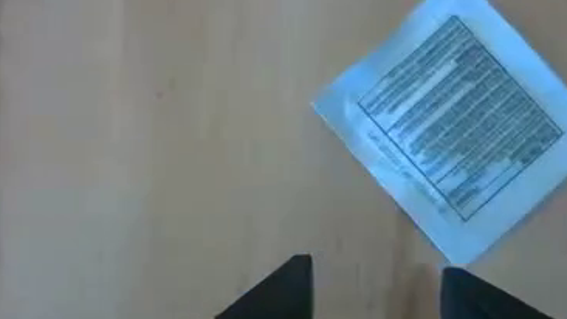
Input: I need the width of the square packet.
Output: 5.3 cm.
